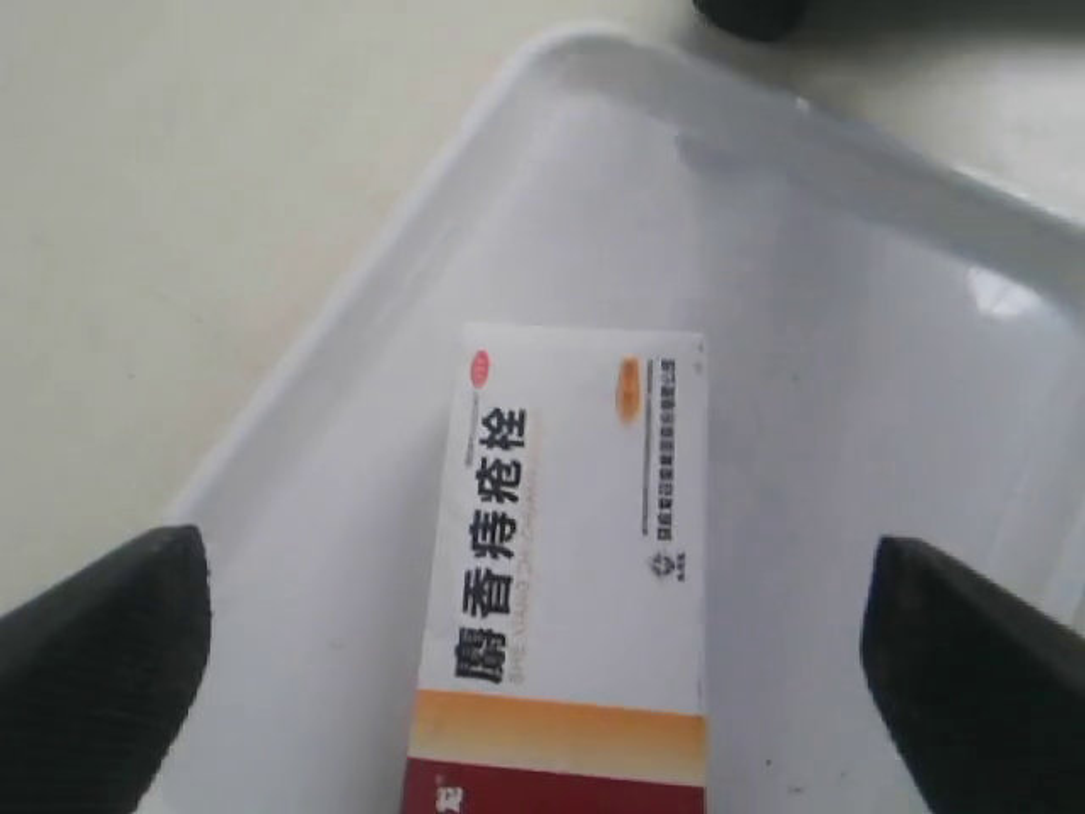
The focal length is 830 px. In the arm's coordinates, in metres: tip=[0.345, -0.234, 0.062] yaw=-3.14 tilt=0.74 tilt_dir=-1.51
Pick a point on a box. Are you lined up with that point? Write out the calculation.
Box: pixel (560, 702)
Where the gripper would land if lowered straight down: (560, 625)
Offset right in the picture ≈ 0.000 m
Offset up in the picture ≈ -0.014 m
Picture right, in the arm's axes = (cos(yaw), sin(yaw)) = (cos(-3.14), sin(-3.14)) = (-1.000, -0.002)
Picture up, in the arm's axes = (-sin(yaw), cos(yaw)) = (0.002, -1.000)
Move = offset right × picture right + offset up × picture up = 0.000 × (-1.000, -0.002) + (-0.014) × (0.002, -1.000) = (0.000, 0.014) m
New position = tip + move = (0.345, -0.234) + (0.000, 0.014) = (0.345, -0.220) m
Distance to move = √(0.000² + 0.014²) = 0.014 m
Lined up (within 0.02 m)? 0.014 < 0.02, so yes
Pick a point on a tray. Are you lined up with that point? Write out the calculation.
Tray: pixel (884, 304)
Where the gripper would land if lowered straight down: (560, 625)
Offset right in the picture ≈ 0.088 m
Offset up in the picture ≈ 0.089 m
Picture right, in the arm's axes = (cos(yaw), sin(yaw)) = (cos(-3.14), sin(-3.14)) = (-1.000, -0.002)
Picture up, in the arm's axes = (-sin(yaw), cos(yaw)) = (0.002, -1.000)
Move = offset right × picture right + offset up × picture up = 0.088 × (-1.000, -0.002) + 0.089 × (0.002, -1.000) = (-0.088, -0.089) m
New position = tip + move = (0.345, -0.234) + (-0.088, -0.089) = (0.257, -0.323) m
Distance to move = √((-0.088)² + (-0.089)²) = 0.125 m
Lined up (within 0.02 m)? 0.125 ≥ 0.02, so no
